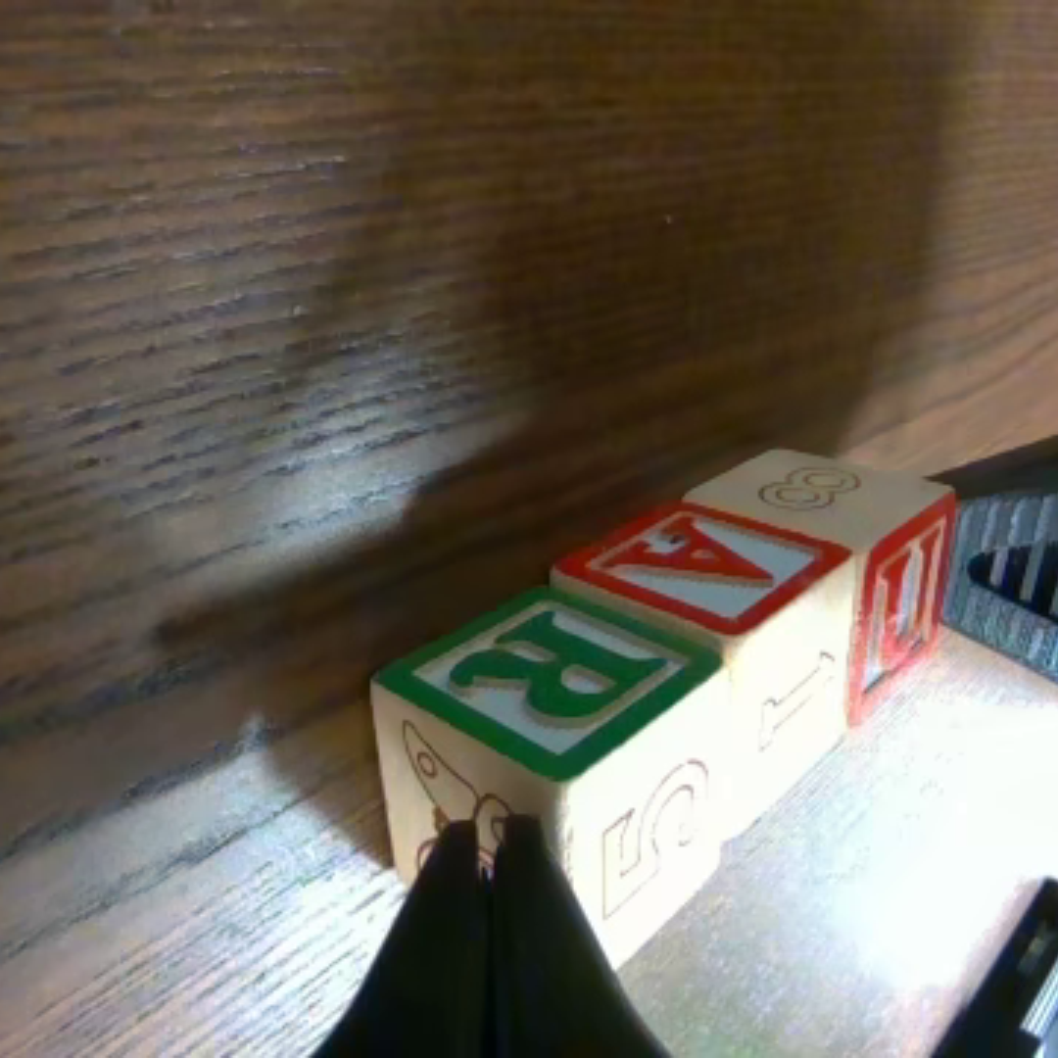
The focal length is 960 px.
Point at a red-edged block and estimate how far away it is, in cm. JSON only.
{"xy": [703, 562], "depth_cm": 12.6}
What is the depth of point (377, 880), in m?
0.12
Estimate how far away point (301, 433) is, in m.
0.10
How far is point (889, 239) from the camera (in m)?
0.17
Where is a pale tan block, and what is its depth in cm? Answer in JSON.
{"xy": [545, 718], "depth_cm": 10.1}
